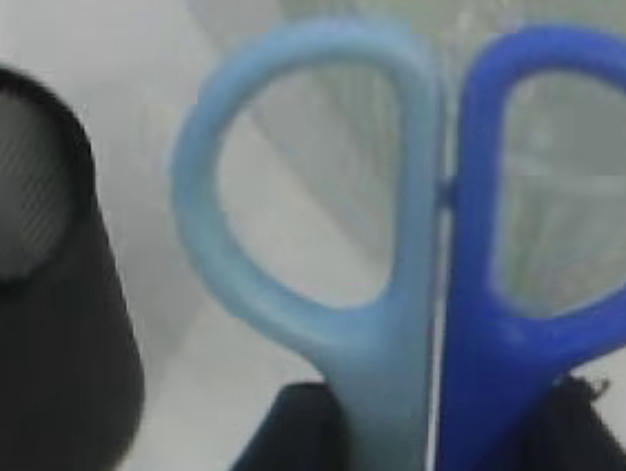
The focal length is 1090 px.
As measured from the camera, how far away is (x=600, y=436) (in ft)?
0.340

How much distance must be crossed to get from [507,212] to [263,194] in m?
0.113

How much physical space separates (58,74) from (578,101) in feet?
0.639

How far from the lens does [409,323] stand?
106mm

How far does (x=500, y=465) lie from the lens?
113mm

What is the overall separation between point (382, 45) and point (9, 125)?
204 millimetres

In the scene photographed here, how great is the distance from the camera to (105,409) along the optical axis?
0.307 meters

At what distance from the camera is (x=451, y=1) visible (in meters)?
0.437

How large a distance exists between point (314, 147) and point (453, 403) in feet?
0.952

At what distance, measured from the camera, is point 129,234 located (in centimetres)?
37.4

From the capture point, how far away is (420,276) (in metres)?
0.105

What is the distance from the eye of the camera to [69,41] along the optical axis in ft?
1.393

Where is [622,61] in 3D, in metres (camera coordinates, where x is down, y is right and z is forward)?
(-0.017, 0.031, 0.106)

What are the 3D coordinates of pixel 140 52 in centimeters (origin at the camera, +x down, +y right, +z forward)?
(-7.0, -6.5, 42.2)

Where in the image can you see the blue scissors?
(445, 236)

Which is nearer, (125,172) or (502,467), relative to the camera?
(502,467)

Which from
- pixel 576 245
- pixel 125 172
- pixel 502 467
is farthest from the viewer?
pixel 125 172
